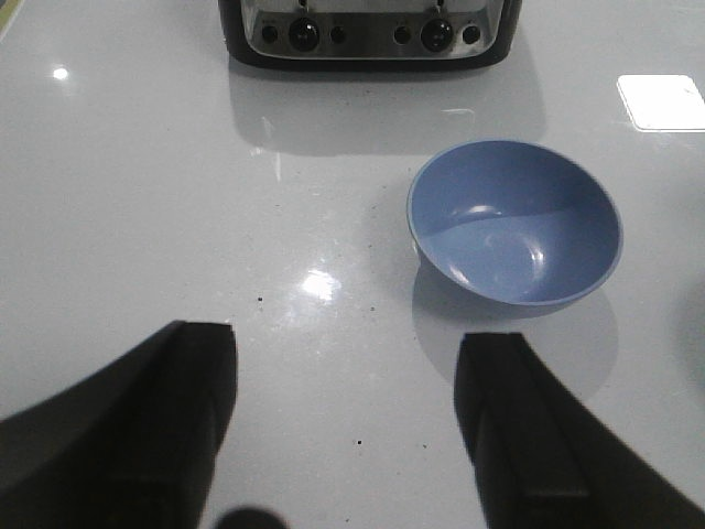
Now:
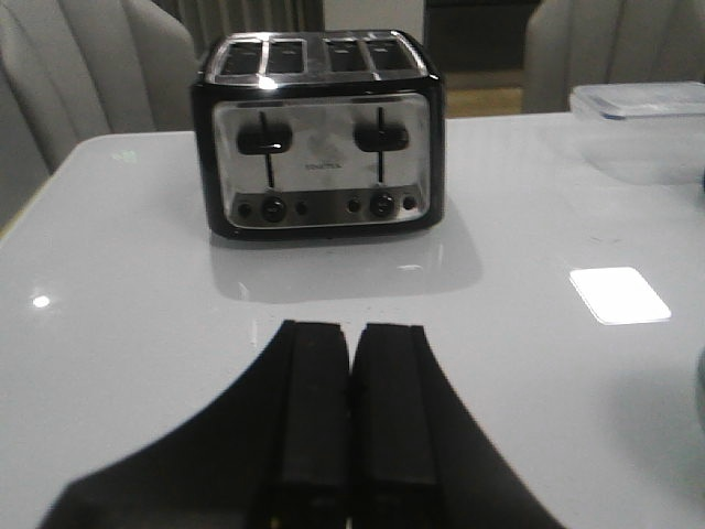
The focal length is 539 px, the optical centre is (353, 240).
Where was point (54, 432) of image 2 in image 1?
[69, 291]
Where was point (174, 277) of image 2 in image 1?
[189, 111]
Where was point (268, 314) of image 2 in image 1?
[294, 169]
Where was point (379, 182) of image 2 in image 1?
[438, 5]
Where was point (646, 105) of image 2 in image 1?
out of view
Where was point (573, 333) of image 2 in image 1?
[644, 218]
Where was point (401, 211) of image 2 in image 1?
[460, 44]
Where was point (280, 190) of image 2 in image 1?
[313, 9]
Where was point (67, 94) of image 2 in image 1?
out of view
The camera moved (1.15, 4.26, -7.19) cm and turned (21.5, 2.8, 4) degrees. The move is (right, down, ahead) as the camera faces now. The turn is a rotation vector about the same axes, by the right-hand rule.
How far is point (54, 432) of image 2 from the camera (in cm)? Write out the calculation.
Match in image 1: (69, 291)
Lens distortion: small
With the camera's turn undone = (69, 291) rotated by (-21.5, -2.8, -4) degrees = (8, 544)
Shift in y = 544 − 432 = 112 px
Pixels from centre = 544 − 240 = 304 px
Depth = (focal length × move down − pixels from centre × move ahead) / shift = (539 × 4.26 − 304 × (-7.19)) / 112 = (2296.14 − (-2185.76)) / 112 = 4481.9 / 112 = 40.0 cm
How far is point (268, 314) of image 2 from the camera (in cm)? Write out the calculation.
Match in image 1: (294, 169)
Lens distortion: small
With the camera's turn undone = (294, 169) rotated by (-21.5, -2.8, -4) degrees = (268, 380)
Shift in y = 380 − 314 = 66 px
Pixels from centre = 380 − 240 = 140 px
Depth = (focal length × move down − pixels from centre × move ahead) / shift = (539 × 4.26 − 140 × (-7.19)) / 66 = (2296.14 − (-1006.6)) / 66 = 3302.74 / 66 = 50.0 cm
